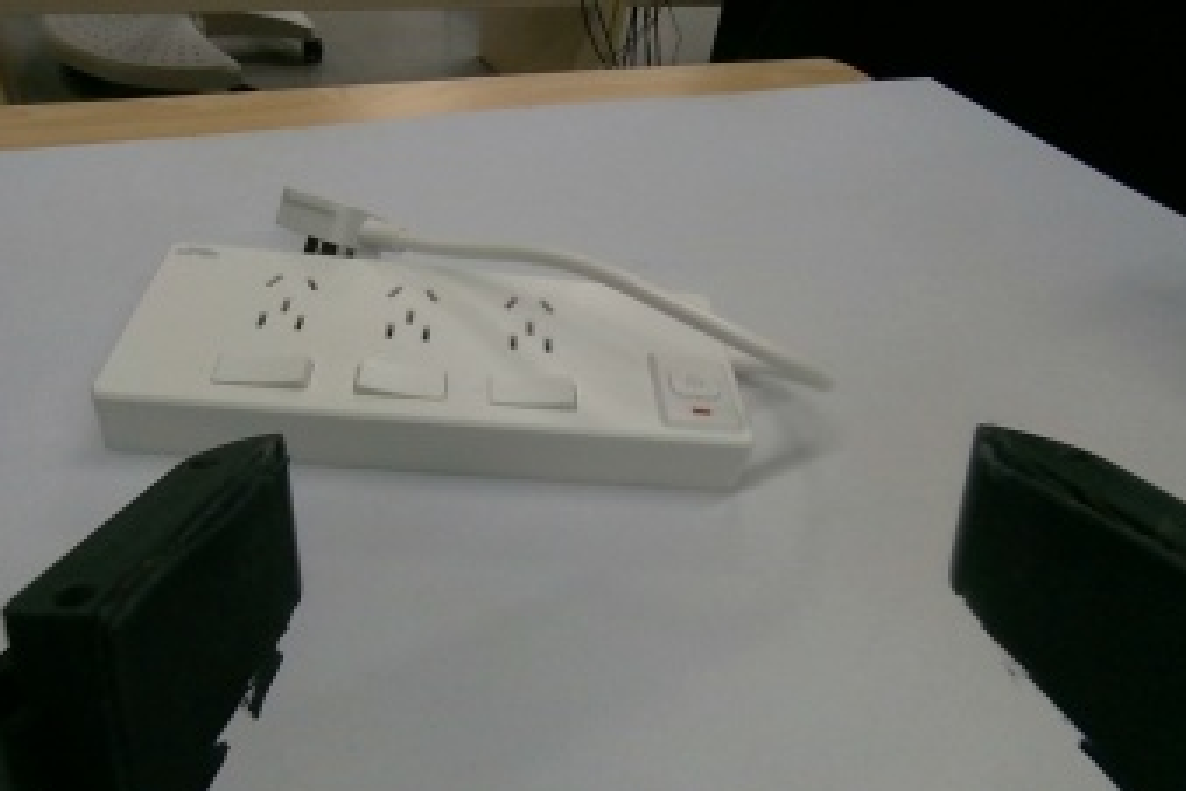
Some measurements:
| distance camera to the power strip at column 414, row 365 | 259 millimetres |
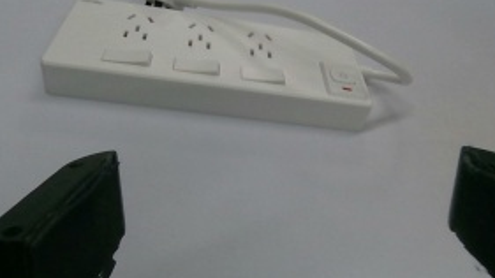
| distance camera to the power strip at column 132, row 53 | 245 millimetres |
